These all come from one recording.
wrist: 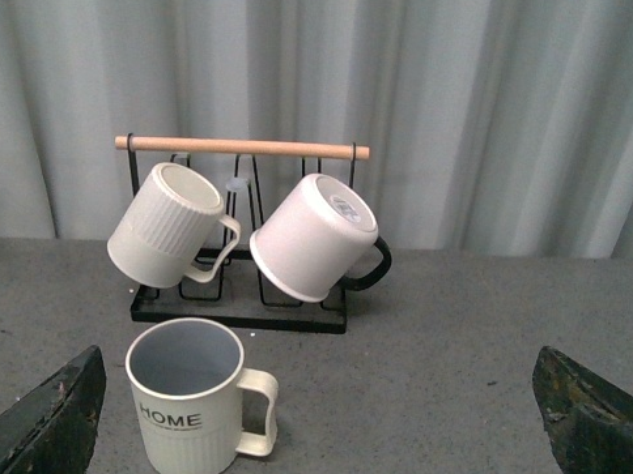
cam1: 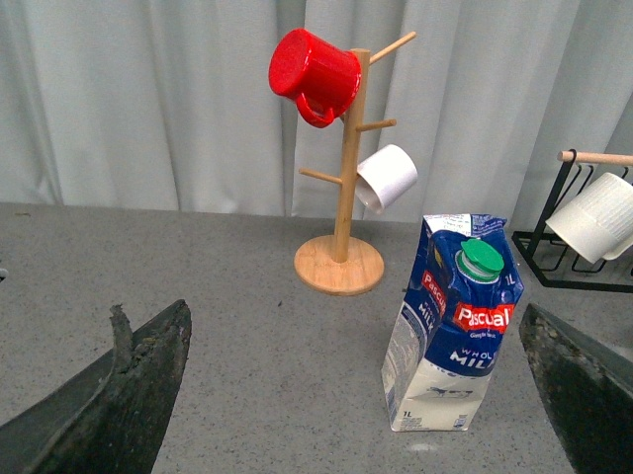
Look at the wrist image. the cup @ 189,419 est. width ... 99 millimetres
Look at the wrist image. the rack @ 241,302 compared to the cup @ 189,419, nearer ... the cup
